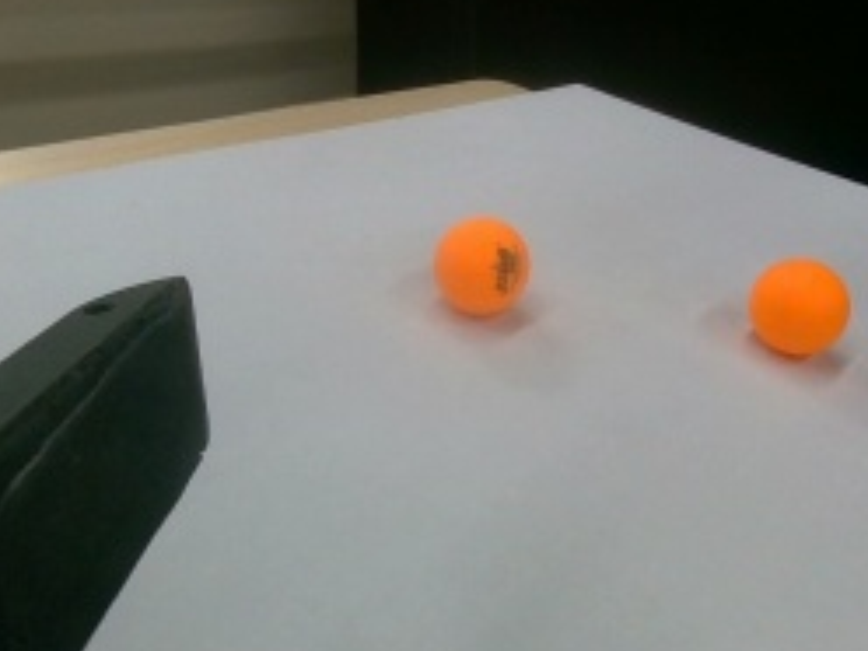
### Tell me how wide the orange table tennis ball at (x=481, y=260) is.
My estimate is 3.8 centimeters.

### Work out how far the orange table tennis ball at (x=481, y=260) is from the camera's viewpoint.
It's about 30.1 centimeters away.

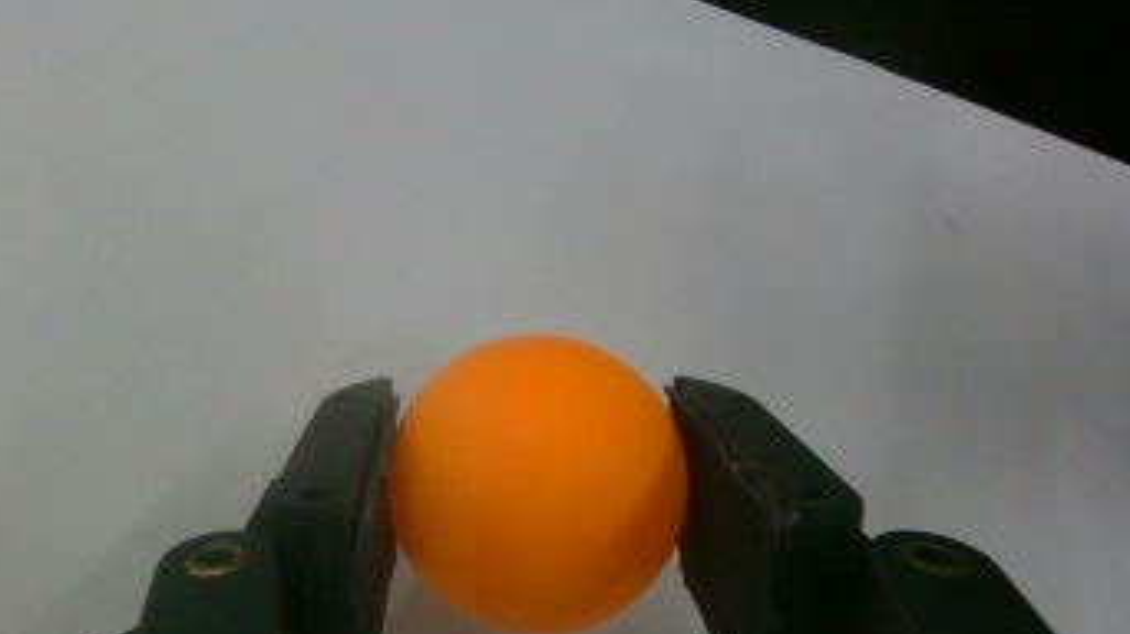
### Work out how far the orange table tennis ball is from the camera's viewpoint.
It's about 7.1 centimeters away.

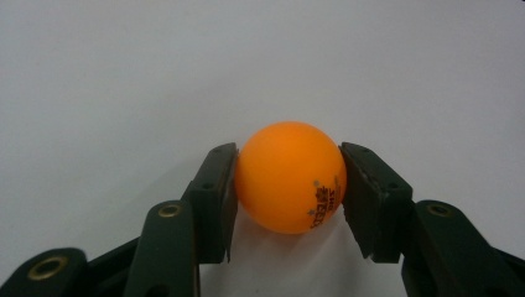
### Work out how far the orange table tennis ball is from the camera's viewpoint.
It's about 6.9 centimeters away.

